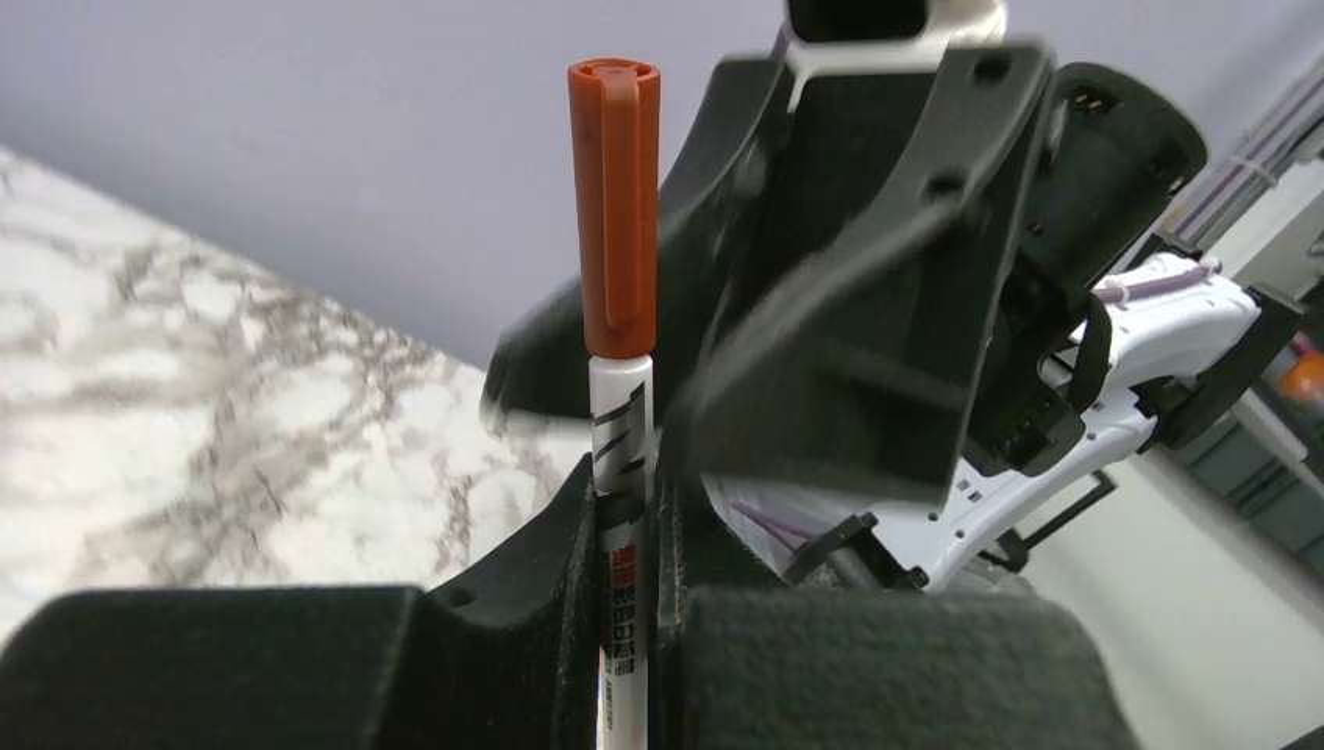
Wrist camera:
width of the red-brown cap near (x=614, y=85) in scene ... 1.0 cm
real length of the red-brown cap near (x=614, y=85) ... 4.0 cm
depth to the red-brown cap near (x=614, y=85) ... 8.3 cm
